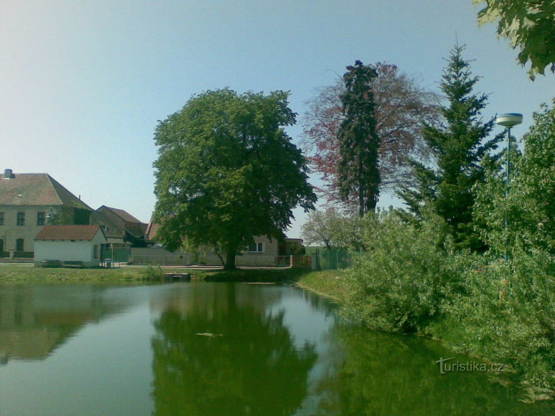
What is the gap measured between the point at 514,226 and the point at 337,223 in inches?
993

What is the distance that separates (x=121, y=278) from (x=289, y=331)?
24623 mm

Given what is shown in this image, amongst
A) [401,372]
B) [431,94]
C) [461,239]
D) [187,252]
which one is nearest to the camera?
[401,372]

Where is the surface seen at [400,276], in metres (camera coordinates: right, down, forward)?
(3.60, 2.01, 14.79)

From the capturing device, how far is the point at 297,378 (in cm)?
1033

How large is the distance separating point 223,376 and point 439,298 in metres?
6.74

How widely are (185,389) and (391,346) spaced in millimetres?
6463

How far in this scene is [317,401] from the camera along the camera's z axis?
877 cm

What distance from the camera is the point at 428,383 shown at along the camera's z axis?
10062 millimetres

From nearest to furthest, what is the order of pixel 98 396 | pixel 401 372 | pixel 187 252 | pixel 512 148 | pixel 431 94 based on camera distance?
pixel 98 396
pixel 401 372
pixel 512 148
pixel 431 94
pixel 187 252

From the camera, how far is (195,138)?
37969 millimetres

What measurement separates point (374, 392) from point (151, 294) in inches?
789

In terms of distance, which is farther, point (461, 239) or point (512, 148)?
point (461, 239)

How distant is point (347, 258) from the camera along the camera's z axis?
106ft

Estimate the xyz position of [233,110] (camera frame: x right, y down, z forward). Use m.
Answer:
(-3.29, -7.34, 37.97)

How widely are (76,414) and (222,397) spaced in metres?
2.40

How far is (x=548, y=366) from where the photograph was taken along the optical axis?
9.08m

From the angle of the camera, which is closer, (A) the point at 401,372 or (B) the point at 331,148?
(A) the point at 401,372

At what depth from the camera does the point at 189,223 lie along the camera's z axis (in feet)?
122

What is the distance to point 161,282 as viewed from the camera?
3694cm

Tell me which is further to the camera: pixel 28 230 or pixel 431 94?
pixel 28 230

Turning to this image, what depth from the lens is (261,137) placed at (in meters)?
38.9

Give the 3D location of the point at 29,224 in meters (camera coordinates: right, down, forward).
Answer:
(-27.44, 1.86, 56.09)
